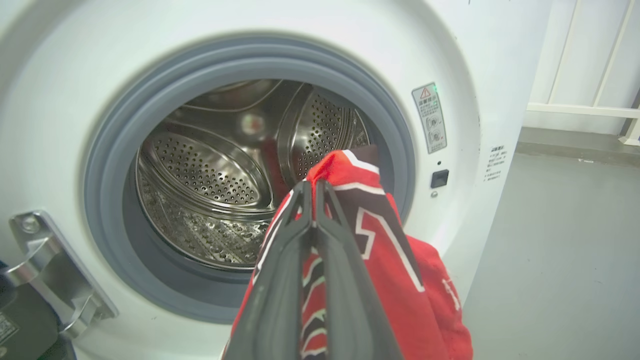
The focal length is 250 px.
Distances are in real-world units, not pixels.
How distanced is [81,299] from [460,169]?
1.458ft

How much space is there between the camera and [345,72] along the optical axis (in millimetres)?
216

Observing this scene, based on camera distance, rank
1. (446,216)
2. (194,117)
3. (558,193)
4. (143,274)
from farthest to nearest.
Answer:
(558,193), (194,117), (446,216), (143,274)

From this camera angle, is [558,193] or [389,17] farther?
[558,193]

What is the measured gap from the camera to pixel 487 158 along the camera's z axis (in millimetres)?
290

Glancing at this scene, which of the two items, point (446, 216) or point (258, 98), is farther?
point (258, 98)

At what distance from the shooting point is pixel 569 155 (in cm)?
125.7

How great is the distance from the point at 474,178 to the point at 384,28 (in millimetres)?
212

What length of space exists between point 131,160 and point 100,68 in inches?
2.92

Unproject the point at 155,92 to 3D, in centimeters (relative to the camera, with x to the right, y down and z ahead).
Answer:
(-12.4, -6.2, 18.6)

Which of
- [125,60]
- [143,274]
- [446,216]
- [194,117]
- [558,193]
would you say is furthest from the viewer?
[558,193]

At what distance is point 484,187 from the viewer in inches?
12.25

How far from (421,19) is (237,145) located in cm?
50.3

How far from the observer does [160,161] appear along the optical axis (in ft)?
1.93

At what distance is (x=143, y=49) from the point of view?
0.564 feet

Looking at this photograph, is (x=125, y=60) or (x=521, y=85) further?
(x=521, y=85)

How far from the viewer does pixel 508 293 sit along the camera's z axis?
65.2 cm

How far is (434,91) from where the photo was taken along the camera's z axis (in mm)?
252

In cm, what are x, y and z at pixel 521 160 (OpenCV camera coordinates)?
(109.6, -6.5, 127.9)

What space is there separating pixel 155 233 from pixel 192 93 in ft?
0.72

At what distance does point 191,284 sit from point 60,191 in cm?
17.9

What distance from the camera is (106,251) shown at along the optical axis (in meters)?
0.23

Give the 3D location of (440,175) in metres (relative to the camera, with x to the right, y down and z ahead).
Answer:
(0.156, 0.004, 0.308)
